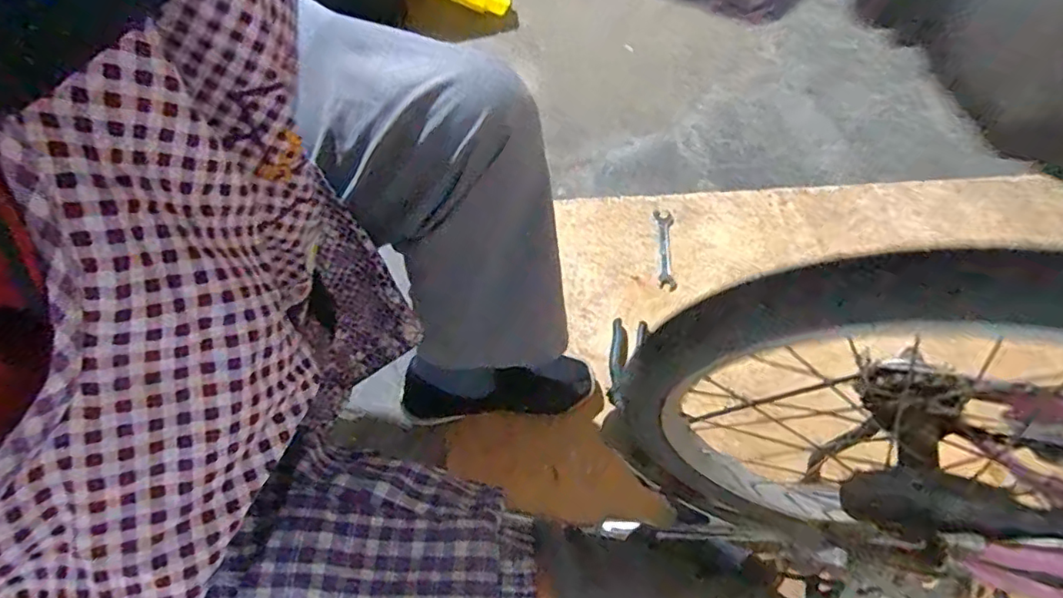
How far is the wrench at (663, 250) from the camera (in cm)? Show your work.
Edges: (662, 210), (669, 291)
True span across the view: about 13.5 cm
Apparent span = sqrt((669 - 662)^2 + (291 - 210)^2) = 81 px
Focal length: about 580 px
Distance = focal length * true span / apparent span = 580 * 13.5 / 81 = 96.7 cm
